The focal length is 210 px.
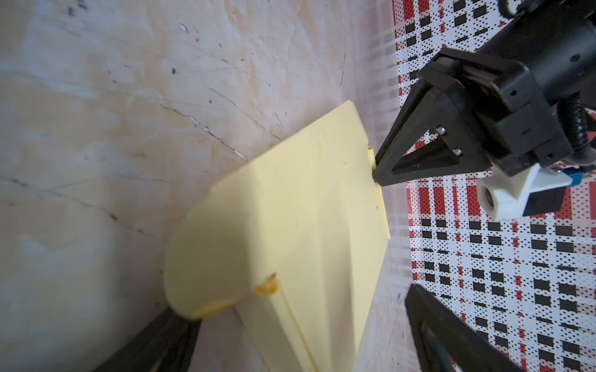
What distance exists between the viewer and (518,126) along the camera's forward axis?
0.114m

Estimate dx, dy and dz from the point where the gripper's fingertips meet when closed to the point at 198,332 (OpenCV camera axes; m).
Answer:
(-0.047, 0.016, 0.003)

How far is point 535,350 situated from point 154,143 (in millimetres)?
765

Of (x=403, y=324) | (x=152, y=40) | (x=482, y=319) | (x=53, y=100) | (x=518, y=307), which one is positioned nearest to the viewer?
(x=53, y=100)

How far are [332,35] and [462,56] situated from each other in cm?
14.0

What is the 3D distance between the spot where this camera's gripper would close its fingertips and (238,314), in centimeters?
4.0

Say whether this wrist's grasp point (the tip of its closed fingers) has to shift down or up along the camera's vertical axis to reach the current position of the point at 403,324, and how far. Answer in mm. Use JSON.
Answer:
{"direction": "down", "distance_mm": 218}

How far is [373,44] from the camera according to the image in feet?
1.184

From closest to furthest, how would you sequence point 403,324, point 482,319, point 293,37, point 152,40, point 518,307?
point 152,40
point 293,37
point 403,324
point 518,307
point 482,319

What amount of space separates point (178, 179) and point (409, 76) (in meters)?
0.625

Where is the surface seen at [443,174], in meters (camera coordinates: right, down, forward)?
(0.111, -0.005, 0.165)

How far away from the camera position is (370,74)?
33.5 cm

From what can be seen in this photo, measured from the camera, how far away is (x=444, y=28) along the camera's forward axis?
496mm

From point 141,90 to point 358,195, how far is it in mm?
139

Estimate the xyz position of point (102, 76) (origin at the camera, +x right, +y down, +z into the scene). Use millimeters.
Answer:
(-73, -36, 76)

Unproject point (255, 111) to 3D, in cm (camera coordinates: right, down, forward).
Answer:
(-3.0, -4.2, 13.4)

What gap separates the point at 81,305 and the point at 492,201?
0.273m

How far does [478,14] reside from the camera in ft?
1.498

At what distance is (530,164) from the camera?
0.128 metres

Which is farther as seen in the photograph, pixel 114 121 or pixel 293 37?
pixel 293 37

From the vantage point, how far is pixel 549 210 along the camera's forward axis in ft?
0.549

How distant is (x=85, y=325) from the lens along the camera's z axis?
6.9cm

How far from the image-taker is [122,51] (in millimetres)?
81

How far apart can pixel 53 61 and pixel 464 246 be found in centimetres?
68.1

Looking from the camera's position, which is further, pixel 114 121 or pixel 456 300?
pixel 456 300

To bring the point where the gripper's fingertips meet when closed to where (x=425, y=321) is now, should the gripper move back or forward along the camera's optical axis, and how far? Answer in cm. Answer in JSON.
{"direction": "back", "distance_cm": 1.9}

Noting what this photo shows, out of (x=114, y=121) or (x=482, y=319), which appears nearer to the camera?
(x=114, y=121)
